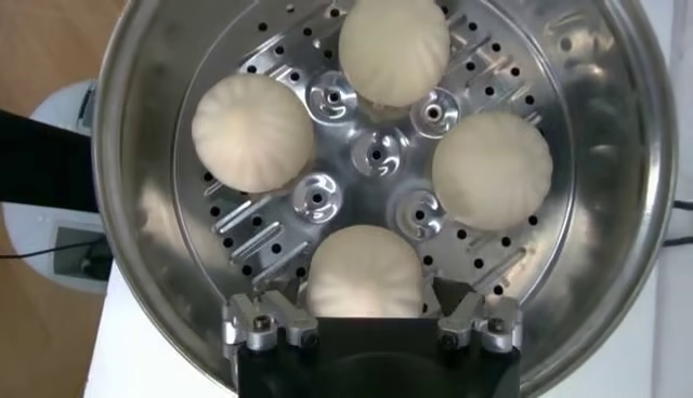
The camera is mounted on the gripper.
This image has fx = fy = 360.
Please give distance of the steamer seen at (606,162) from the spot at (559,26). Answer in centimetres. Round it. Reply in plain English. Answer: Straight-line distance, the steamer seen at (606,162) to the spot at (559,26): 9 cm.
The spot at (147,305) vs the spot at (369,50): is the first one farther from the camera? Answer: No.
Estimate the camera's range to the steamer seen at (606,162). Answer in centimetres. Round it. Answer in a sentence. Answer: Measured from the camera, the steamer seen at (606,162) is 20 cm away.
